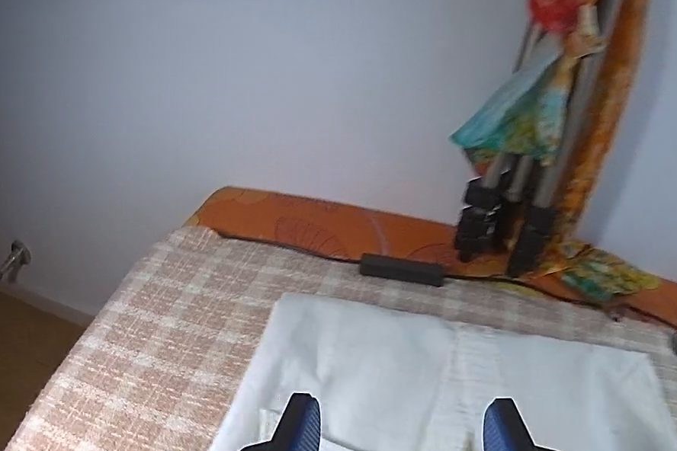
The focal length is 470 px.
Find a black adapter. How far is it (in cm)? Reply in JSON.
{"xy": [402, 264], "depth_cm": 40.3}
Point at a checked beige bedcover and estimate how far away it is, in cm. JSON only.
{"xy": [146, 365], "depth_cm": 29.6}
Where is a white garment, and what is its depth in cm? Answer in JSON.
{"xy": [466, 388], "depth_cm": 31.9}
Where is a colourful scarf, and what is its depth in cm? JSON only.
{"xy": [550, 75], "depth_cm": 29.1}
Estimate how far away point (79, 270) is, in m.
0.658
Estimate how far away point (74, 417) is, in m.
0.253
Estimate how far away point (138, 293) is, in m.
0.348
